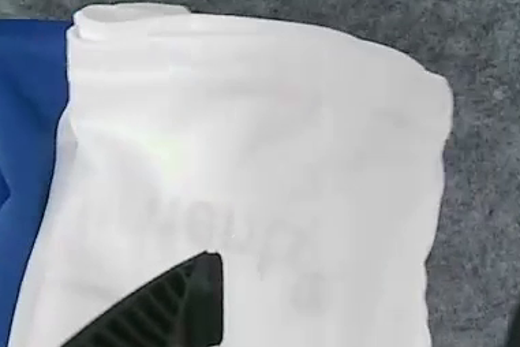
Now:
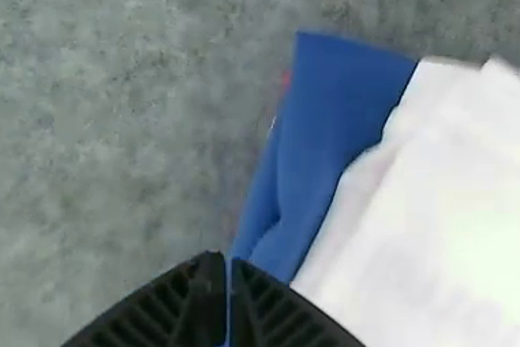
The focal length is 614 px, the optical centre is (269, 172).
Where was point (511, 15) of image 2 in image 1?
out of view
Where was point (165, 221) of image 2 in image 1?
out of view
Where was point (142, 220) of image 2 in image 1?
out of view
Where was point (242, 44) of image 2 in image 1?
out of view
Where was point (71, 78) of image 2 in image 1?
out of view
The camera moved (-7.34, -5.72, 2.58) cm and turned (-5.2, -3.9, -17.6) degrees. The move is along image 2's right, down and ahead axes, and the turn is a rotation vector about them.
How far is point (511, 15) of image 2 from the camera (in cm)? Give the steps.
Match in image 1: out of view, so can't triangulate
Estimated depth ≈ 23.4 cm
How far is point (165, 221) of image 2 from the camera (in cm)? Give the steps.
Match in image 1: out of view, so can't triangulate
Estimated depth ≈ 22.5 cm
